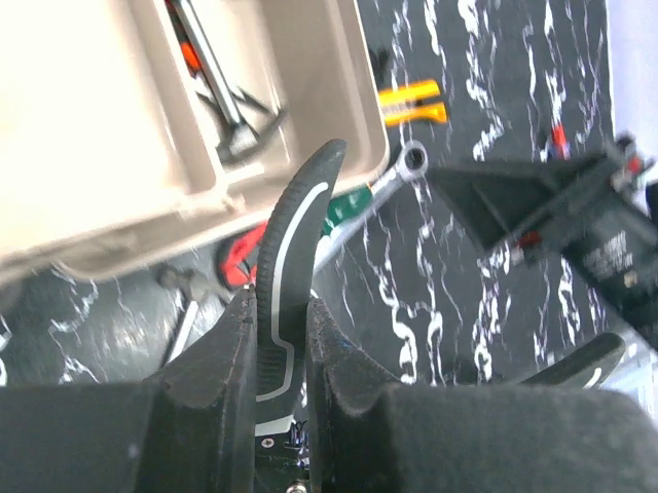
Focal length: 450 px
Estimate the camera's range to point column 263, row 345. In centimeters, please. approx. 13.2 centimeters
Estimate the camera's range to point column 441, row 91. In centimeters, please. approx. 46.5 centimeters
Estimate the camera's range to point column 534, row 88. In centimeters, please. approx. 53.5 centimeters
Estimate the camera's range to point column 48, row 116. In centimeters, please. approx. 18.6 centimeters
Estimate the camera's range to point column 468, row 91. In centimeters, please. approx. 48.4 centimeters
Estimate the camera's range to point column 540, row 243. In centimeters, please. approx. 31.0 centimeters
